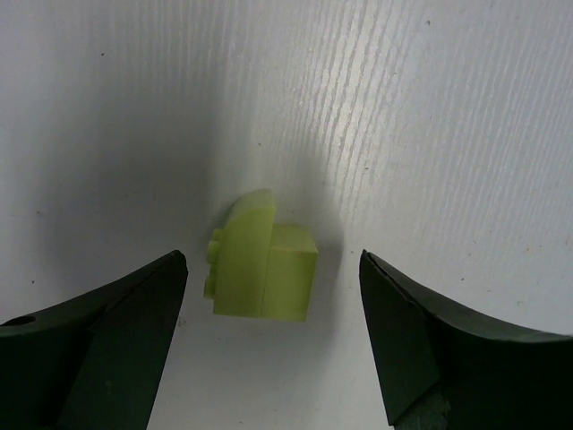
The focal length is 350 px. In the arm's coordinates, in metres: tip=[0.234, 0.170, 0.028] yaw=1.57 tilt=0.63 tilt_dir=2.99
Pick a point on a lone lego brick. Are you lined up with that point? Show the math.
Lone lego brick: pixel (262, 269)
Spot straight below the gripper: (271, 259)
Gap right in the picture ≈ -0.004 m
Gap up in the picture ≈ 0.001 m
Picture right, in the arm's axes = (cos(yaw), sin(yaw)) = (cos(1.57), sin(1.57)) = (0.001, 1.000)
Picture up, in the arm's axes = (-sin(yaw), cos(yaw)) = (-1.000, 0.001)
Move = gap right × picture right + gap up × picture up = -0.004 × (0.001, 1.000) + 0.001 × (-1.000, 0.001) = (-0.001, -0.004) m
Goal = tip + move = (0.234, 0.170) + (-0.001, -0.004) = (0.233, 0.166) m
Distance to move = √((-0.001)² + (-0.004)²) = 0.004 m
Lined up (within 0.02 m)? 0.004 < 0.02, so yes
